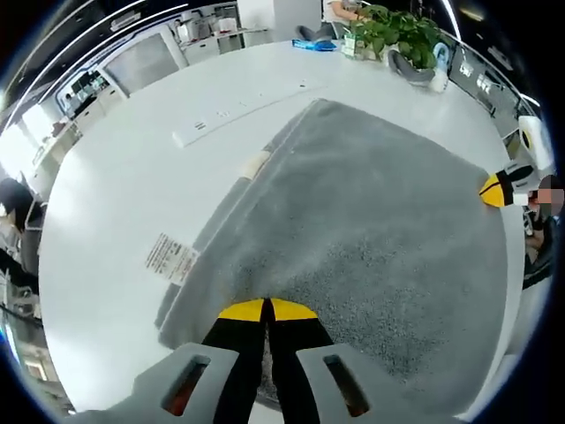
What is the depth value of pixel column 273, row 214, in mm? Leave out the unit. 150
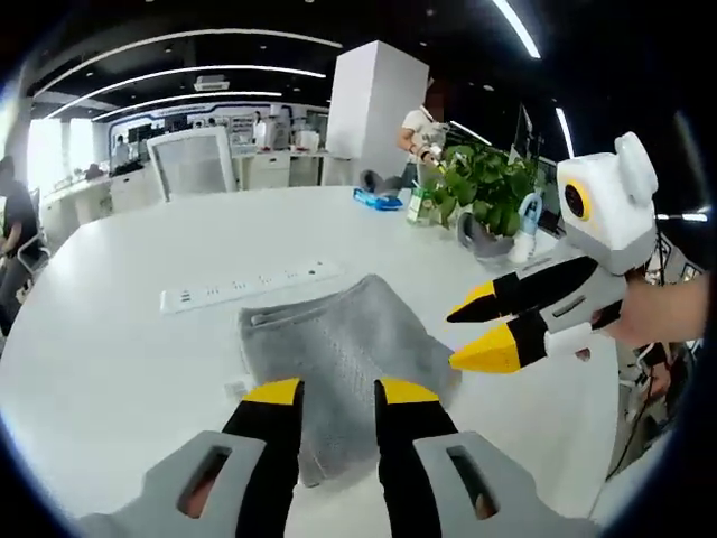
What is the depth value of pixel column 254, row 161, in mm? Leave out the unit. 2202
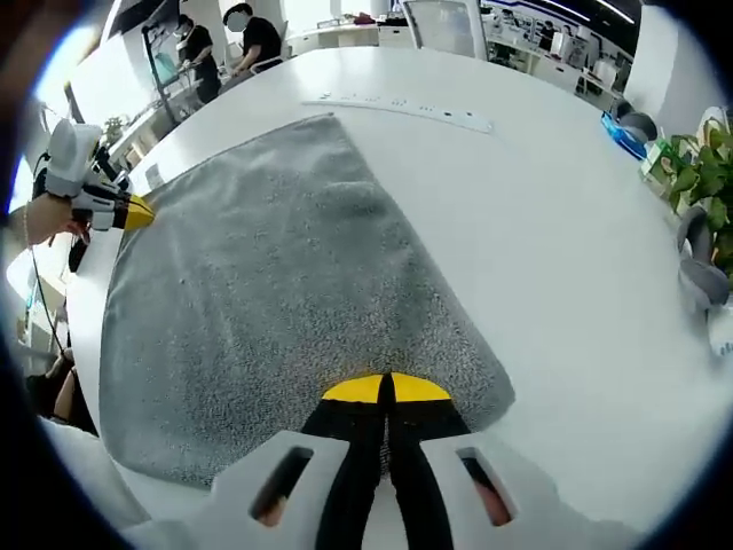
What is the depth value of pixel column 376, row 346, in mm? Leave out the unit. 124
